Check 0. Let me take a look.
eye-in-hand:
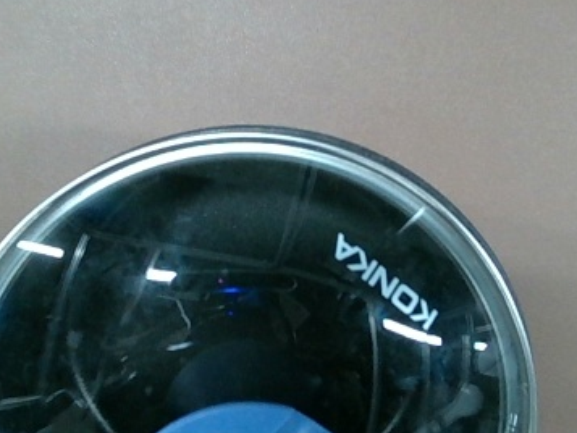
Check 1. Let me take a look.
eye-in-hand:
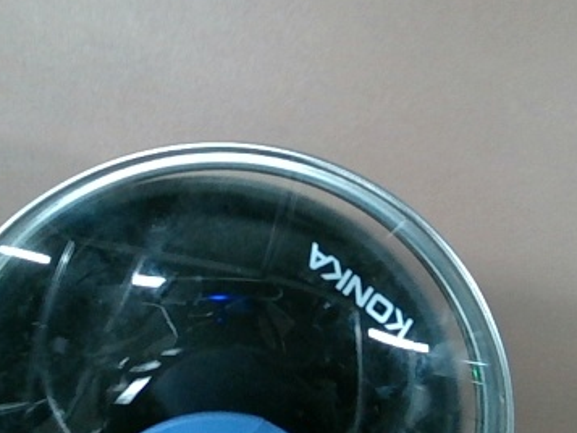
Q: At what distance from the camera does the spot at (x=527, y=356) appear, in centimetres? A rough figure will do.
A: 30
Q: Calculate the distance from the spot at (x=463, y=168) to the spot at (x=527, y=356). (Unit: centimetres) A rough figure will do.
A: 10
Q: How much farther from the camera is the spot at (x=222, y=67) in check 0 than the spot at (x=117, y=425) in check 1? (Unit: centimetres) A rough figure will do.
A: 9
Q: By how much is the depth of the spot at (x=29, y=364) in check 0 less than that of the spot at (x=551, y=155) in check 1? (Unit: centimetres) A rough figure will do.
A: 12
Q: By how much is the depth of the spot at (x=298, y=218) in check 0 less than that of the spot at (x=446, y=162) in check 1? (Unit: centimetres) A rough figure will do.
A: 12
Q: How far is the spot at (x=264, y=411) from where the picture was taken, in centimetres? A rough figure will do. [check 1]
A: 17
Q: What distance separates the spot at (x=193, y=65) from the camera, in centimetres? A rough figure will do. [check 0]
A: 25
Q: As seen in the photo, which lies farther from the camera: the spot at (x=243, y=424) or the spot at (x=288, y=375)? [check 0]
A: spot at (x=288, y=375)
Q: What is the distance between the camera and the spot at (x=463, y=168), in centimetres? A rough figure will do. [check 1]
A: 29
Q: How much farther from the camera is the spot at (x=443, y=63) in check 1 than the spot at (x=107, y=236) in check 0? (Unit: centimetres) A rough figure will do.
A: 12
